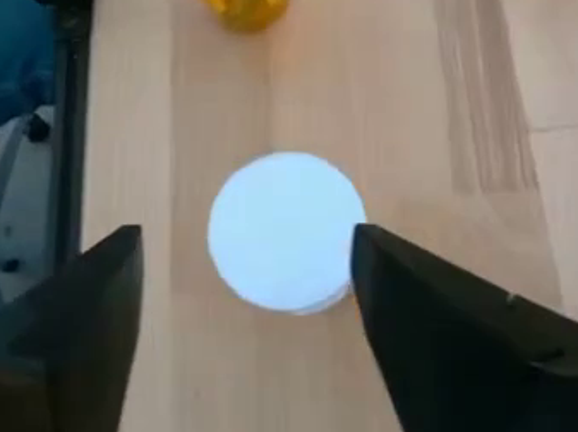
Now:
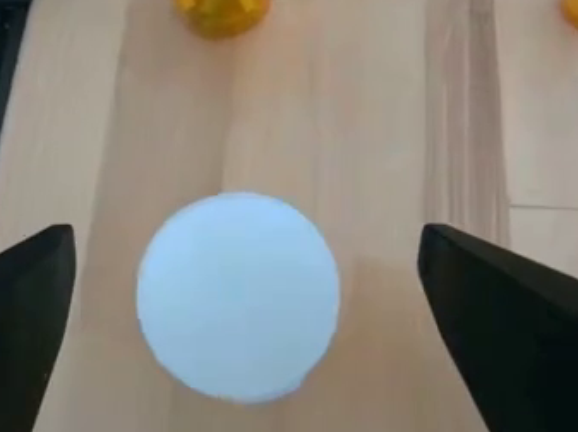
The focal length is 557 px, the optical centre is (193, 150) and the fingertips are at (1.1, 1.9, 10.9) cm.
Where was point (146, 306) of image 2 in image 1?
[217, 252]
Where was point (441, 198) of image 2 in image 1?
[466, 134]
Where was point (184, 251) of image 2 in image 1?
[239, 205]
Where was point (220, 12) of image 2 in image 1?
[248, 11]
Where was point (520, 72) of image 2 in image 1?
[524, 12]
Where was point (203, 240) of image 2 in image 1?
[253, 194]
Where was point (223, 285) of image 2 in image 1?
[274, 225]
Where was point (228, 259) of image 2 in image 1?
[274, 205]
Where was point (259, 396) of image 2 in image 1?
[316, 305]
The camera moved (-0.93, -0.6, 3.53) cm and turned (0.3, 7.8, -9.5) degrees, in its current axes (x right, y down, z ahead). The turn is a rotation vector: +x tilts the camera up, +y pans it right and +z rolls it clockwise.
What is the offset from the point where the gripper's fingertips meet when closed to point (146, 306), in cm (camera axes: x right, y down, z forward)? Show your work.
In image 1: (217, 252)
Lens distortion: small
Without the rotation = (217, 252) rotated by (-0.3, -7.8, 9.5) degrees = (124, 252)
Shift in y = 252 - 306 = -54 px
Pixels from centre = 252 - 150 = 102 px
Depth = (focal length * move down - pixels from centre * move ahead) / shift = (557 * (-0.6) - 102 * 3.53) / (-54) = (-334.2 - 360.06) / (-54) = -694.26 / (-54) = 12.9 cm
Right of the camera = (x - centre x) * depth / focal length = (146 - 193) * 12.9 / 557 = -1.1 cm
Down from the camera = (y - centre y) * depth / focal length = (306 - 150) * 12.9 / 557 = 3.6 cm
From the fingertips = (right, down, depth) - fingertips = (-1.1, 3.6, 12.9) - (1.1, 1.9, 10.9) = (-2.2, 1.7, 2.0) cm
Between the fingers? no
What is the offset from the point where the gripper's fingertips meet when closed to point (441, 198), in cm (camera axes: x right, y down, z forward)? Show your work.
In image 1: (466, 134)
Lens distortion: small
Without the rotation = (466, 134) rotated by (-0.3, -7.8, 9.5) degrees = (376, 174)
Shift in x = 376 - 441 = -65 px
Pixels from centre = 376 - 193 = 183 px
Depth = (focal length * move right - pixels from centre * move ahead) / shift = (557 * (-0.93) - 183 * 3.53) / (-65) = (-518.01 - 645.99) / (-65) = -1164 / (-65) = 17.9 cm
Right of the camera = (x - centre x) * depth / focal length = (441 - 193) * 17.9 / 557 = 8.0 cm
Down from the camera = (y - centre y) * depth / focal length = (198 - 150) * 17.9 / 557 = 1.5 cm
From the fingertips = (right, down, depth) - fingertips = (8.0, 1.5, 17.9) - (1.1, 1.9, 10.9) = (6.9, -0.4, 7.0) cm
Between the fingers? no
